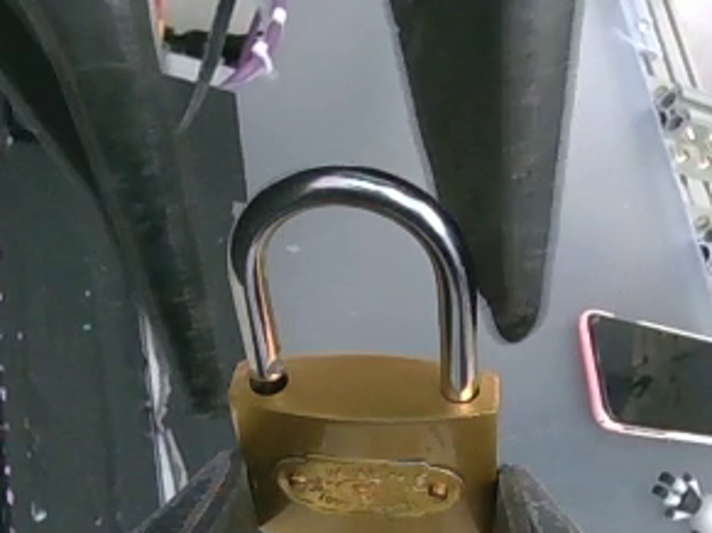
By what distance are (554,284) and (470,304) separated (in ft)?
1.577

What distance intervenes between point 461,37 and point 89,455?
31.9 centimetres

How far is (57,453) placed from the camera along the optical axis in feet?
1.251

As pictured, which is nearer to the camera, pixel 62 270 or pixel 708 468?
pixel 62 270

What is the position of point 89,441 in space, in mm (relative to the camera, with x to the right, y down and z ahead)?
(-108, 71, 390)

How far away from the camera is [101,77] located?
90 millimetres

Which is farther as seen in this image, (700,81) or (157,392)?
(700,81)

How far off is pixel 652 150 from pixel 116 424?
1.592 feet

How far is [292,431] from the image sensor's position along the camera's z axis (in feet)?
0.429

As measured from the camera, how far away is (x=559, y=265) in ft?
1.976

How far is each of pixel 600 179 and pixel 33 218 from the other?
39.9 cm

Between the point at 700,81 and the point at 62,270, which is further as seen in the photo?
the point at 700,81

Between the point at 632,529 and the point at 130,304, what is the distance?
0.311 m

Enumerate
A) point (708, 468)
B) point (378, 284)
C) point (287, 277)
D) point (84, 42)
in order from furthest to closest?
point (708, 468)
point (378, 284)
point (287, 277)
point (84, 42)

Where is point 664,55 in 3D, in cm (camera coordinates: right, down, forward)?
(25.6, -17.4, 80.0)

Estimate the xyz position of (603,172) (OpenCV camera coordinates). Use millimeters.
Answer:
(175, -65, 676)

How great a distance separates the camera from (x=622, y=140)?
0.710m

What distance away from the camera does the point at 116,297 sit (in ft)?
1.396

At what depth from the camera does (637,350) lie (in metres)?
0.598

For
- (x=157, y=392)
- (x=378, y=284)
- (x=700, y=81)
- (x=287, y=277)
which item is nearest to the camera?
(x=157, y=392)

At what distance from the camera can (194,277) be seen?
0.099 m

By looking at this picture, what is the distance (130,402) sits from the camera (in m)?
0.407

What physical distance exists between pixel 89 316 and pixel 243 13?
0.207 meters
